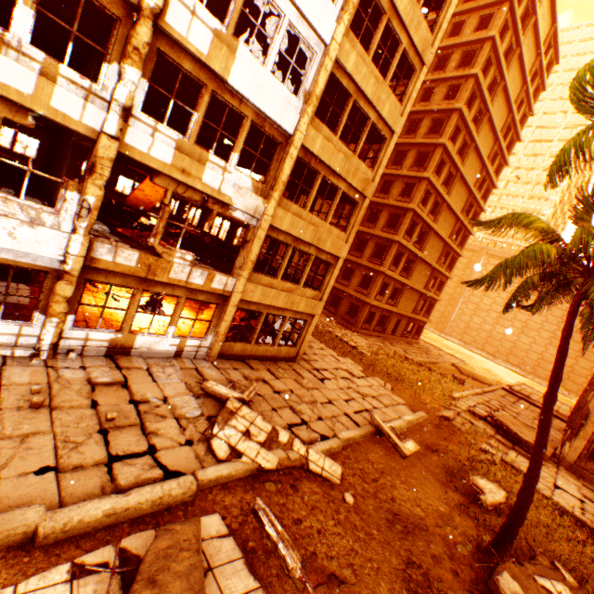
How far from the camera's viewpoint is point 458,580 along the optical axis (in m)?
6.13

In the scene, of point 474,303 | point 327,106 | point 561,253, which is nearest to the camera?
point 561,253

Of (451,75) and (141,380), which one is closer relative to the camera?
(141,380)

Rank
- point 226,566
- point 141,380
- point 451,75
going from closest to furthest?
point 226,566
point 141,380
point 451,75

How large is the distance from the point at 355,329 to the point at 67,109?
83.1ft

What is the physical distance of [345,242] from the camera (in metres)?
14.1

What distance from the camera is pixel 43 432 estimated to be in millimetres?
5727

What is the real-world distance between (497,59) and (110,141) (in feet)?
112

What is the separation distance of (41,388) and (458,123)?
3324 centimetres

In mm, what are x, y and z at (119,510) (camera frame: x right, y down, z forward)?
(-2887, 3460, 4824)

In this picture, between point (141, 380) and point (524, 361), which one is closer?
point (141, 380)

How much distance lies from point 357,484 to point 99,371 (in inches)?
302

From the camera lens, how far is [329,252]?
13.7 meters

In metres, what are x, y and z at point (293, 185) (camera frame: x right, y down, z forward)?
(-0.19, -6.45, 17.14)

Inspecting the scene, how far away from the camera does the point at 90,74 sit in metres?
10.5

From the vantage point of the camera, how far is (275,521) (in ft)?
16.0

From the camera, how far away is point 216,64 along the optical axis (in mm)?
7926

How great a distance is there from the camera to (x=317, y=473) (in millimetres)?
7820

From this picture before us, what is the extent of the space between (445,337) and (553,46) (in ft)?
128

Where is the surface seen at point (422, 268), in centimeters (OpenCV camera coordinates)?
(1387, -312, 3275)

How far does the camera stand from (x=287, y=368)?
13.8 meters

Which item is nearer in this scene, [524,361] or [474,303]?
[524,361]

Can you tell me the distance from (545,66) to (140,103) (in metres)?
45.9
